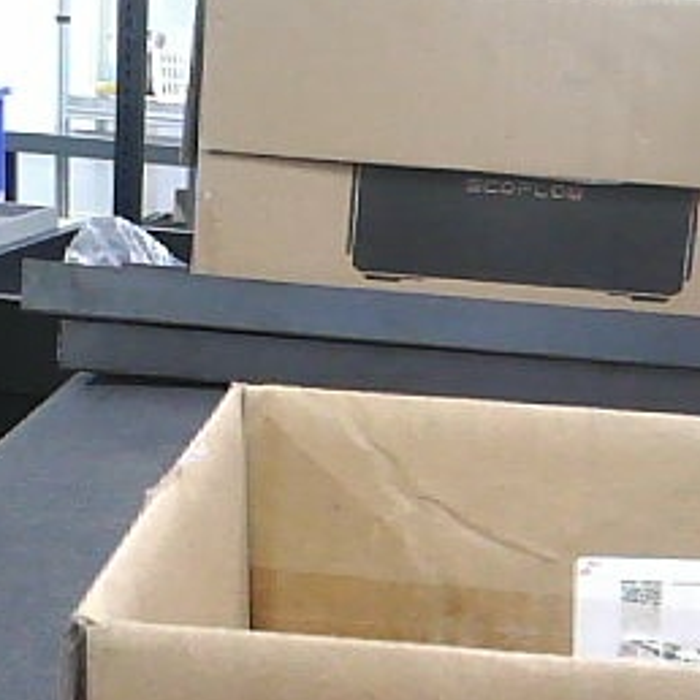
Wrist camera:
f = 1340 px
length estimate for the black label at 419,221 (cm): 24.8
true width of the black label at 419,221 (cm): 7.8
the black label at 419,221 range from camera (cm): 101.4
